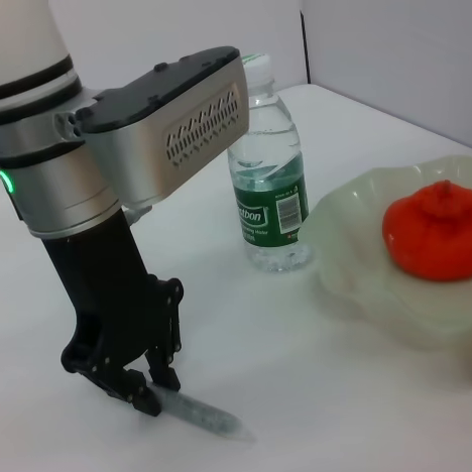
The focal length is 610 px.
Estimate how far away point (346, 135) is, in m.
0.755
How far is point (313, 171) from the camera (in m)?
0.687
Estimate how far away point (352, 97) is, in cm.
85.6
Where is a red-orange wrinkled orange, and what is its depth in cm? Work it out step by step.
Location: (441, 230)
Endpoints: (442, 181), (442, 280)
Span in the image = 280 - 181 = 99 px
Real span ~ 7.5 cm
Distance = focal length * real span / span in the image = 610 * 7.5 / 99 = 46.2 cm
